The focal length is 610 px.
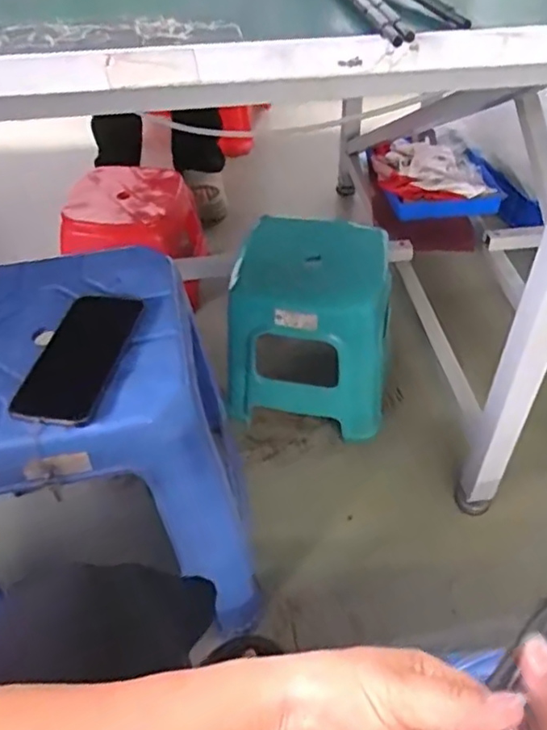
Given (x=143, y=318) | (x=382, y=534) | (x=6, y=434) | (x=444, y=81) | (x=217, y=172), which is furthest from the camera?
(x=217, y=172)

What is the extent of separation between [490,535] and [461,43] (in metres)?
0.847

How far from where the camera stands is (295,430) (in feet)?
3.476

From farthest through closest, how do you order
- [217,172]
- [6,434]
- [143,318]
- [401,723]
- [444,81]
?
[217,172]
[143,318]
[6,434]
[444,81]
[401,723]

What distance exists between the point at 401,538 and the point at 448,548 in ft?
0.275

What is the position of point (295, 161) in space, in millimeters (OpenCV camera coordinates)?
(54, -486, 1425)

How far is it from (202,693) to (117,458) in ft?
0.952

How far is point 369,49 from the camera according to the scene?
0.312 m

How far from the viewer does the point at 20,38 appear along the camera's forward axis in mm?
324

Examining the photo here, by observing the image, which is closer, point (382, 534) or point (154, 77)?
point (154, 77)

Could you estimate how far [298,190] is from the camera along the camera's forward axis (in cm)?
149.8

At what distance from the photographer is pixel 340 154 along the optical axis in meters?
1.423

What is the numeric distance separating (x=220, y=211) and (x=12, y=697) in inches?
48.71

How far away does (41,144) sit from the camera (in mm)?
1600

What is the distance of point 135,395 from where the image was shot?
0.578 meters

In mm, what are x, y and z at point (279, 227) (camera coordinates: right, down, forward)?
(11, -229, 995)

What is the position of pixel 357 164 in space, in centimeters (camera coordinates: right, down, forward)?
(20.7, -49.2, 145.1)

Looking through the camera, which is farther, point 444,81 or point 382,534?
point 382,534

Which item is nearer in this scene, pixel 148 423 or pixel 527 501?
pixel 148 423

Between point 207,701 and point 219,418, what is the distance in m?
0.542

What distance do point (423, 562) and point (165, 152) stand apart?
49.92 inches

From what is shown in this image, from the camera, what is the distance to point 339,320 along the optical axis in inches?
35.28

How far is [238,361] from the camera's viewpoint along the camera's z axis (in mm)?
970
